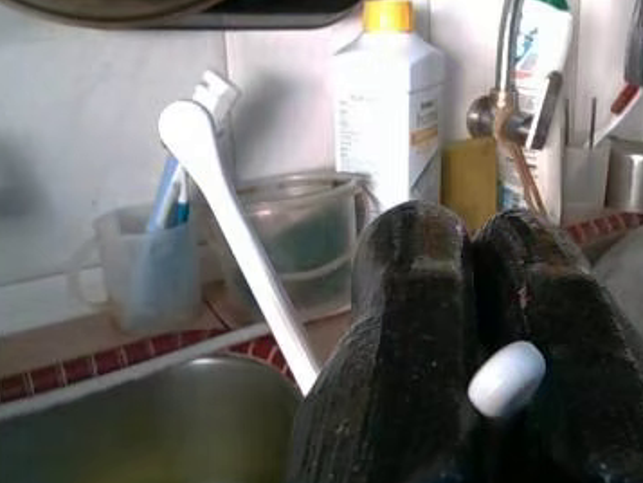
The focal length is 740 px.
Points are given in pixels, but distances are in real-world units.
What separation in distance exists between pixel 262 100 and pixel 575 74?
0.364 meters

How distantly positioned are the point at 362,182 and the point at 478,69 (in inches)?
8.02

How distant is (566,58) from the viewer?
647 mm

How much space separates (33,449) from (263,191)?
239 millimetres

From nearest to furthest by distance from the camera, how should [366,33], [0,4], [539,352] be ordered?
[539,352] → [0,4] → [366,33]

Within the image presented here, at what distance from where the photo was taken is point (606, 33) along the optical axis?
75.6 cm

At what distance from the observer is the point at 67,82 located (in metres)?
0.527

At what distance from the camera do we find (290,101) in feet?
1.996

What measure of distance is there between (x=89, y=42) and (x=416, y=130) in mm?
246

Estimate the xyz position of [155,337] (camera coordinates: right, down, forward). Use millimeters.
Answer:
(-117, 68, 546)

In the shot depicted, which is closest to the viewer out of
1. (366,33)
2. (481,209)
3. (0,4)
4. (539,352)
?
(539,352)

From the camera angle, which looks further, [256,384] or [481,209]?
[481,209]

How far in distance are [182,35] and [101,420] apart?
0.918 ft

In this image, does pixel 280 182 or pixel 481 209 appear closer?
pixel 280 182

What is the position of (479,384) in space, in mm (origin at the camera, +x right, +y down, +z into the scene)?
(14, 13, 63)

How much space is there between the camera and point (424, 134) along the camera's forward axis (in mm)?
566

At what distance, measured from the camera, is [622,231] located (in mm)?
715

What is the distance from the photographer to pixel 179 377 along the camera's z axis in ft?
1.733

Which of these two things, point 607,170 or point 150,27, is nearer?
point 150,27

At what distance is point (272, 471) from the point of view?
0.529 m

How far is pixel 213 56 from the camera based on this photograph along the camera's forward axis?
0.568 m

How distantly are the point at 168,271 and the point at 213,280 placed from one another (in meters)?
0.045

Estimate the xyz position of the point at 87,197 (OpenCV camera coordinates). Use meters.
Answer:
(-0.171, -0.034, 0.560)
